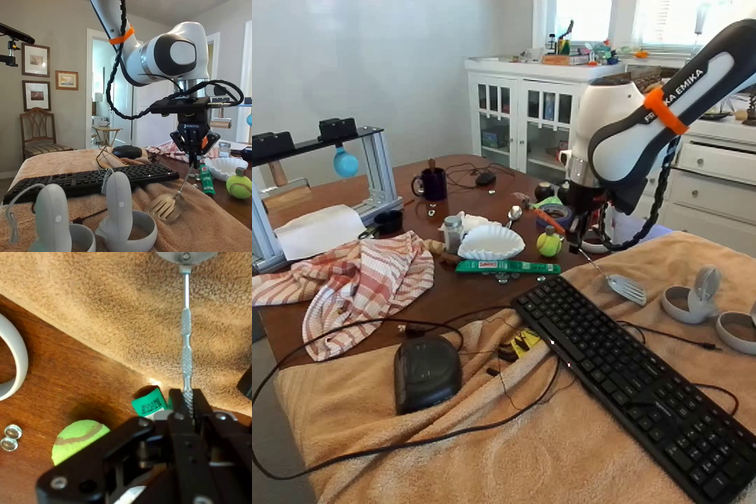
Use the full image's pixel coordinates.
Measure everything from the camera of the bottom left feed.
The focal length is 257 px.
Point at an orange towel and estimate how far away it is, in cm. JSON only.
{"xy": [108, 314], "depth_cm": 21.9}
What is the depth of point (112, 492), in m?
0.10
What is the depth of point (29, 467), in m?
0.32
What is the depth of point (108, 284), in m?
0.21
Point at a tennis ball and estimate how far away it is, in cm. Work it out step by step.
Position in the image: (77, 441)
Edge pixels: (51, 452), (98, 422)
Size in the image = √((98 - 51)² + (452 - 422)²) = 56 px
Real size ≈ 5.2 cm
Depth = focal length · real size / size in the image = 257 · 5.2 / 56 = 23.9 cm
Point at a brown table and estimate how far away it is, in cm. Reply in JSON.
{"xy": [58, 385], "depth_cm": 26.6}
